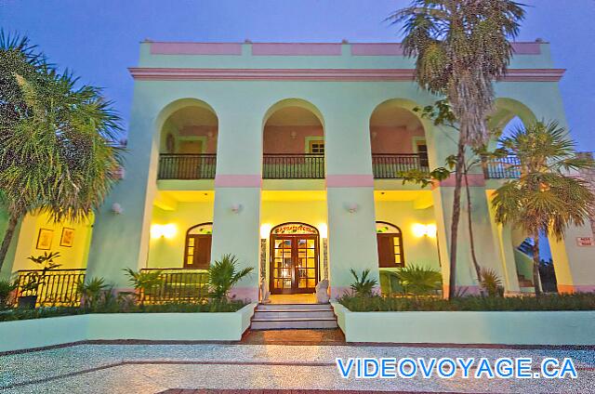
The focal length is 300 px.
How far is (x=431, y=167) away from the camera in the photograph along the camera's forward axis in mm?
9039

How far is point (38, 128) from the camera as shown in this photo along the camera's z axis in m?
5.82

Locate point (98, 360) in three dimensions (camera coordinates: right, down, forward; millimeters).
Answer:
(-3155, 2581, 4703)

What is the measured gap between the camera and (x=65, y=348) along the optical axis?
5363mm

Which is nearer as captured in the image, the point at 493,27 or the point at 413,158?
the point at 493,27

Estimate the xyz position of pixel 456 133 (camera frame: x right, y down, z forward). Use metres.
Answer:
(4.84, -1.93, 9.02)

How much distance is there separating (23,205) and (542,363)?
9.63m

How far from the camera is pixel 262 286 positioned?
882 cm

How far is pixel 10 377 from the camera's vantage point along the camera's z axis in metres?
3.96

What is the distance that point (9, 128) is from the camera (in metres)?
5.80

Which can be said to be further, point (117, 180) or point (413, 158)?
point (413, 158)

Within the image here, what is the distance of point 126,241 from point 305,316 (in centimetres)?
521

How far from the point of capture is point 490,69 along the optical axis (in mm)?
6586

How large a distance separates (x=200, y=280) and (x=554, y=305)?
25.8 feet

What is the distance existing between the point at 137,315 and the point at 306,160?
7.46 metres

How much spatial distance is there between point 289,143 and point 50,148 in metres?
7.72

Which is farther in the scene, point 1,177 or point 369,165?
point 369,165

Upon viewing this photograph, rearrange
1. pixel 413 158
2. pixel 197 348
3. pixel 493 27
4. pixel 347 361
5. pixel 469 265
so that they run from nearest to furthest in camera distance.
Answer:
pixel 347 361
pixel 197 348
pixel 493 27
pixel 469 265
pixel 413 158

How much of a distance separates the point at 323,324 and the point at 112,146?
6761mm

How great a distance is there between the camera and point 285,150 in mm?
11922

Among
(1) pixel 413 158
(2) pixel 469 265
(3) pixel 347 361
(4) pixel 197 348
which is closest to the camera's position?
(3) pixel 347 361

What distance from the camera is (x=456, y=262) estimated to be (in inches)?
320

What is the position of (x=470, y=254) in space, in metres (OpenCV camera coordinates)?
(4.78, 1.58, 8.20)
